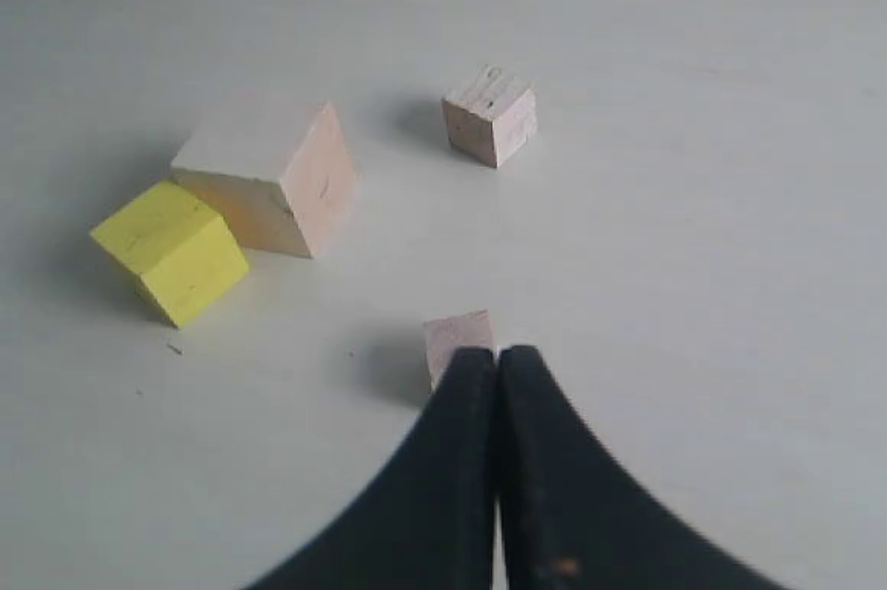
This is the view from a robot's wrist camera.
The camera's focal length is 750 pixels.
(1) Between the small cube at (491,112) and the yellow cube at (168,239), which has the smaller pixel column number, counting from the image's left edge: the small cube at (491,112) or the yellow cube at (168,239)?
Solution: the yellow cube
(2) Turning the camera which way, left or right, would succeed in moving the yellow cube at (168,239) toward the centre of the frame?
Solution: left
